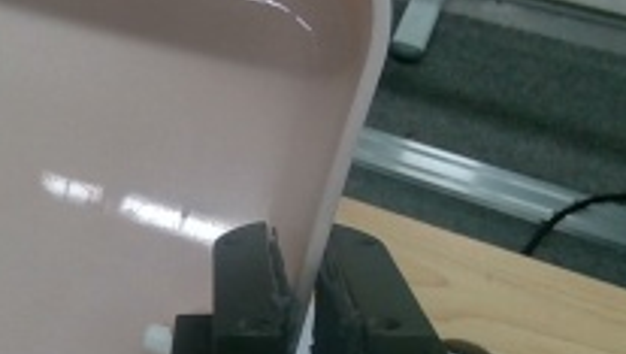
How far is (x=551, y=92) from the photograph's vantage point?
4.485 ft

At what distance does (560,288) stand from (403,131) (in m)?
0.93

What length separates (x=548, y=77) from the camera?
1.39 m

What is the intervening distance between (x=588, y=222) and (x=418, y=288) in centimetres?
95.3

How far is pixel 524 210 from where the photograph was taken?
1191 millimetres

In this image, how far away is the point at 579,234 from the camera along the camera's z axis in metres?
1.17

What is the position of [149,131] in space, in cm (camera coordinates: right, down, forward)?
(-4.0, -1.1, 15.7)

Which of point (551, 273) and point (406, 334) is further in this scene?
point (551, 273)

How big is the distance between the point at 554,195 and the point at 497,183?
101mm

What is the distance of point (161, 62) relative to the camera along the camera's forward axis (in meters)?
0.16

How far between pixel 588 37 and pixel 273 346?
1542 mm

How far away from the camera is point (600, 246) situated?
116.3cm

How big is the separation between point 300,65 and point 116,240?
0.06 m

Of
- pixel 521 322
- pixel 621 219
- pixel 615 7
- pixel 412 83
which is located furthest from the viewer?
pixel 615 7

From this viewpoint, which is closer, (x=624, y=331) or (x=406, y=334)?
(x=406, y=334)

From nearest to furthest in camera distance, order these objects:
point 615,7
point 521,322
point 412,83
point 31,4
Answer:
point 31,4 < point 521,322 < point 412,83 < point 615,7

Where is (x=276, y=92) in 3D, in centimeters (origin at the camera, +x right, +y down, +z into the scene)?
(-0.9, -1.9, 14.9)

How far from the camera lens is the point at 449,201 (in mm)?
1185

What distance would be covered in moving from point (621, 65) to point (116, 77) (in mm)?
1454

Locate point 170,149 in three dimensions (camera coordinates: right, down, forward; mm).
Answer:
(-34, -6, 154)

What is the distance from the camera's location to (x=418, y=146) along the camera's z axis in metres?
1.25

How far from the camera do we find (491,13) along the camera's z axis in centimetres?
149.3

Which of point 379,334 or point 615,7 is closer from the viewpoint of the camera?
point 379,334
